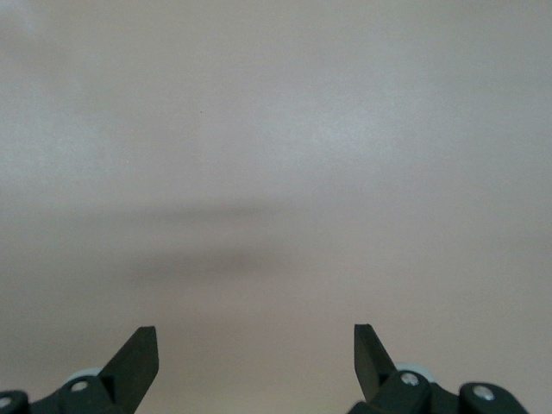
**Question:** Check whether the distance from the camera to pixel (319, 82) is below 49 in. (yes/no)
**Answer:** yes

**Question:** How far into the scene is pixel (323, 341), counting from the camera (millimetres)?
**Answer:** 633 mm

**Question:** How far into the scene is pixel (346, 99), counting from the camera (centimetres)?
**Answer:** 56.4 cm

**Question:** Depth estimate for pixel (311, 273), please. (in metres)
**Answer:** 0.614 m

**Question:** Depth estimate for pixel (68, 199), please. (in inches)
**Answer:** 23.5 in

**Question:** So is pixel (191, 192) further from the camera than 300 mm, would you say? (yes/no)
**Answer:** yes

